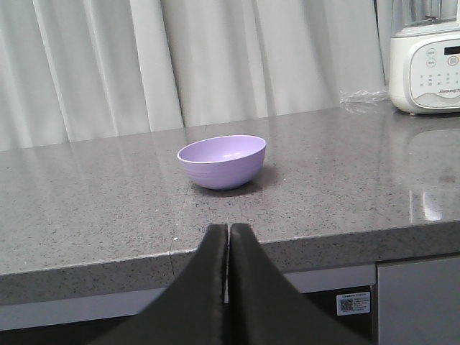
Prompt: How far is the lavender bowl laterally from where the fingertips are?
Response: 0.3 in left or so.

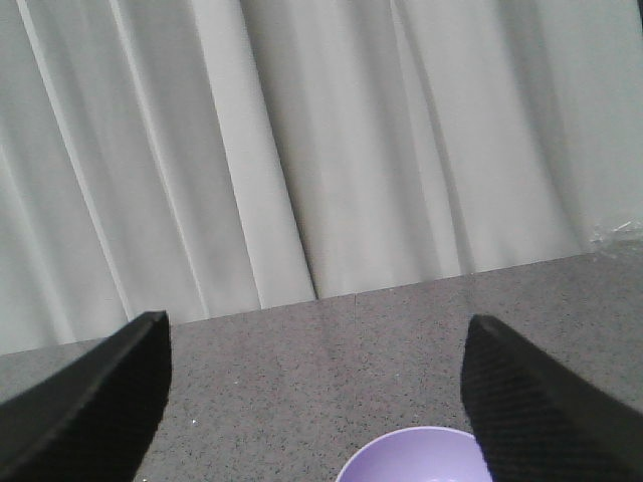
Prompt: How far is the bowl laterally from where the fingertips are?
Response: 3.1 in right or so.

